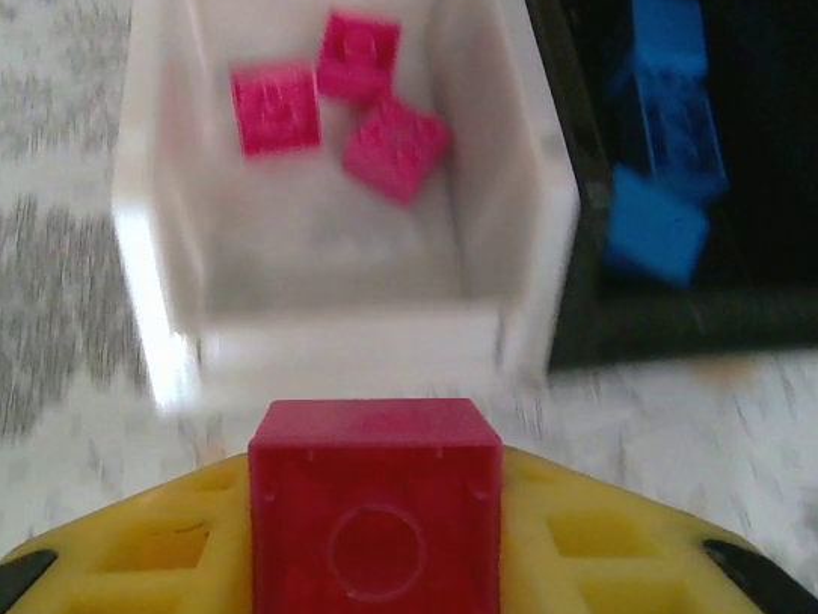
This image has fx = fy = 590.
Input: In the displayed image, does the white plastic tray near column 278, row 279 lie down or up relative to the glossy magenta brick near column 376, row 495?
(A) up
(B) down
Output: A
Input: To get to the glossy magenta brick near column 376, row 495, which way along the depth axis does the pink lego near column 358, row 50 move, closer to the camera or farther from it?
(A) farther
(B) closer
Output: B
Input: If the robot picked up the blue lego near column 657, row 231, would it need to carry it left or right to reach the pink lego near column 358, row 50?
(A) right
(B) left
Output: B
